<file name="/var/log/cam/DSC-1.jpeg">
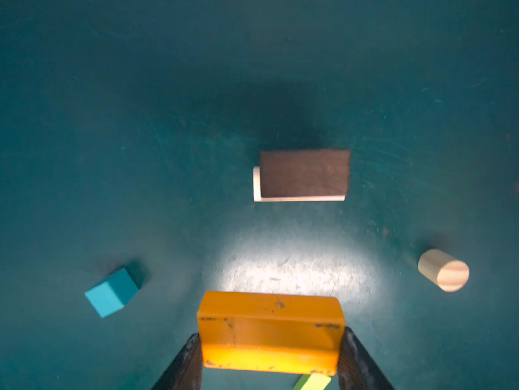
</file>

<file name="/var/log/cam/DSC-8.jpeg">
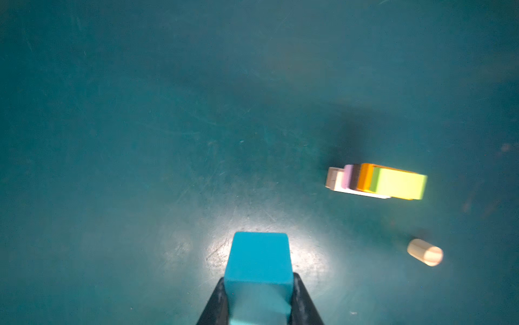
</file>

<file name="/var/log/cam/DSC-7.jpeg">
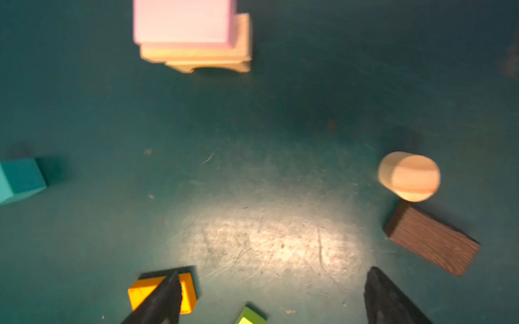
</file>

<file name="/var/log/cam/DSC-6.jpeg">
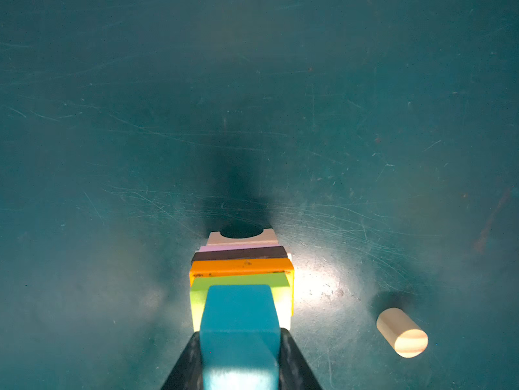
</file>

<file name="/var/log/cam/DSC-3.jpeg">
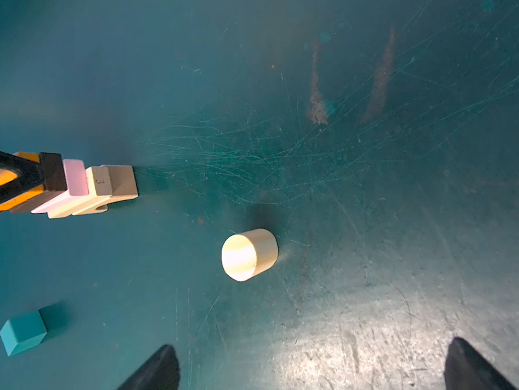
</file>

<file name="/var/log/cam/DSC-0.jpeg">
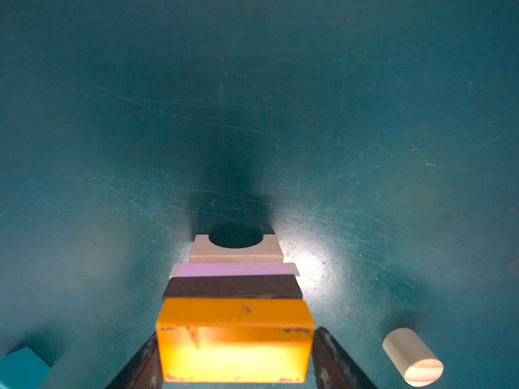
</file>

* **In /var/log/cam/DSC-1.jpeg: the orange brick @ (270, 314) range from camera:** 8.4 cm.
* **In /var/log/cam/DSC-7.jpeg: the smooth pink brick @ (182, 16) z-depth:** 14.3 cm.
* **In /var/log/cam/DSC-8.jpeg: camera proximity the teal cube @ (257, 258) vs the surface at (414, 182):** The teal cube @ (257, 258).
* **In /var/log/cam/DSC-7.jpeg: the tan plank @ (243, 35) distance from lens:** 14.9 cm.
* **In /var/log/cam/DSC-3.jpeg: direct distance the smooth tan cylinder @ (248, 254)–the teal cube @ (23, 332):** 34.3 cm.
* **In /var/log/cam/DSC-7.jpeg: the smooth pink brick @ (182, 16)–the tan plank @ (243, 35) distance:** 3.9 cm.
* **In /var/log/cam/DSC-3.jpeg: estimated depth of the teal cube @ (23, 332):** 39.8 cm.
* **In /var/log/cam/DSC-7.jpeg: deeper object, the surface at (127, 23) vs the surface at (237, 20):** The surface at (127, 23).
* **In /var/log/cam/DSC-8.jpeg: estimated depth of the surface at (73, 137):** 24.4 cm.
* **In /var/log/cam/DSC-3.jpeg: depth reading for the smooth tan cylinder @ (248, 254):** 20.8 cm.
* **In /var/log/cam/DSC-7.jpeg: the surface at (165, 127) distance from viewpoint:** 21.2 cm.
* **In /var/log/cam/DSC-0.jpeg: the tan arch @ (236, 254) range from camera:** 13.3 cm.
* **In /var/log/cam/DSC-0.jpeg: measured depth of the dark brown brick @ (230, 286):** 9.5 cm.
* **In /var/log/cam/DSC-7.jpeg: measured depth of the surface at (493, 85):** 16.5 cm.
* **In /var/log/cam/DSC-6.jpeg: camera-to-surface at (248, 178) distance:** 19.6 cm.
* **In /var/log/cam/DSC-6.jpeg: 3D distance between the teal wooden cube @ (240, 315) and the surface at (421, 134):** 20.6 cm.
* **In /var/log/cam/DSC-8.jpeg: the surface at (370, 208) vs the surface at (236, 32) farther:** The surface at (370, 208).
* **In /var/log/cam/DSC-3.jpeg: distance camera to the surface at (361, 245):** 19.5 cm.
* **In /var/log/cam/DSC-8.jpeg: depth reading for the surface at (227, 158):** 26.5 cm.
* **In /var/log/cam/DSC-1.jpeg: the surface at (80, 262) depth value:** 24.6 cm.
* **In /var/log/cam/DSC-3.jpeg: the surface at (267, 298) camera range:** 23.9 cm.
